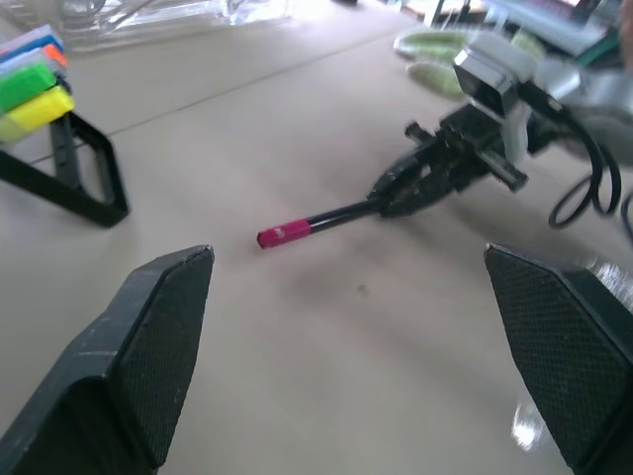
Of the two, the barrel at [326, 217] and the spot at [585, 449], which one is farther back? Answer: The barrel at [326, 217] is further away.
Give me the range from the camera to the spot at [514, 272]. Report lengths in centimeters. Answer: It's roughly 8.8cm from the lens.
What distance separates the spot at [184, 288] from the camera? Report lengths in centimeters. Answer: Estimated at 8.0cm.
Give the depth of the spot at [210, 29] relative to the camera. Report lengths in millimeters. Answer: 473mm, roughly.
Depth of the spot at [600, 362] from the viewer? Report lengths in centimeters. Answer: Roughly 6.1cm.
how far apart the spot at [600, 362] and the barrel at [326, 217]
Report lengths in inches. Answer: Straight line: 8.0in.
